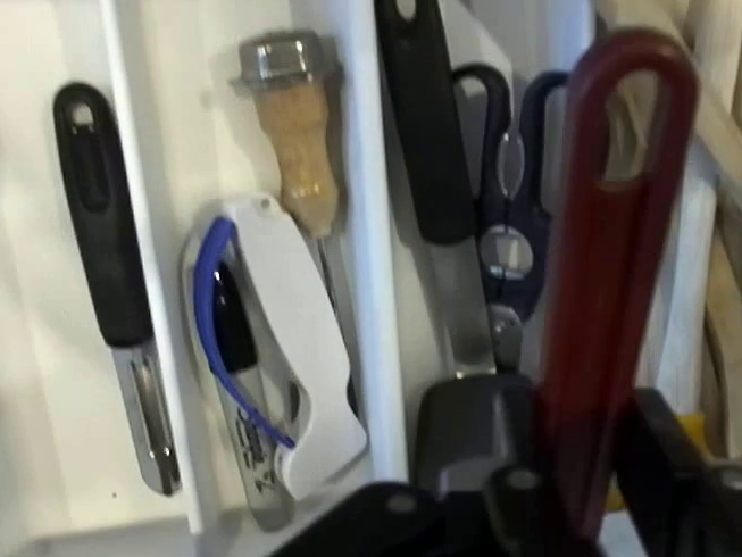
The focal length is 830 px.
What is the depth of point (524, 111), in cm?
35.9
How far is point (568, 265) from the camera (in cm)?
14.2
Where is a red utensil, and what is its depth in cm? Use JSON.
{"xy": [614, 273], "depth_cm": 14.3}
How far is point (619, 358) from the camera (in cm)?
15.3
